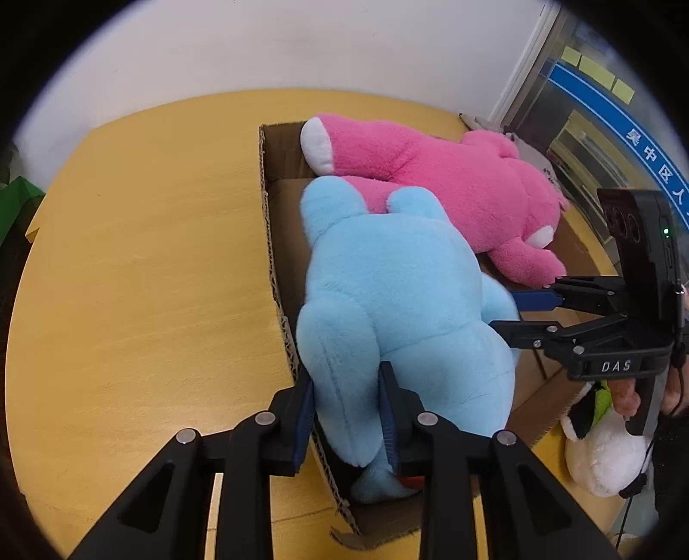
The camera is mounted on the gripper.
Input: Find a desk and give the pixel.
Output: x=151, y=267
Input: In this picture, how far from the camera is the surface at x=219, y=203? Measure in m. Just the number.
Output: 0.281
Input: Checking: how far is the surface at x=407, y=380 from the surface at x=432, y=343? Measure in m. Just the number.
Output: 0.020
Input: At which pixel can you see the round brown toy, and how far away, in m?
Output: Not in view
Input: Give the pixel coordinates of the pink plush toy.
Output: x=452, y=185
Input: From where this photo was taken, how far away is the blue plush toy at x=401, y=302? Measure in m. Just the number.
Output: 0.122
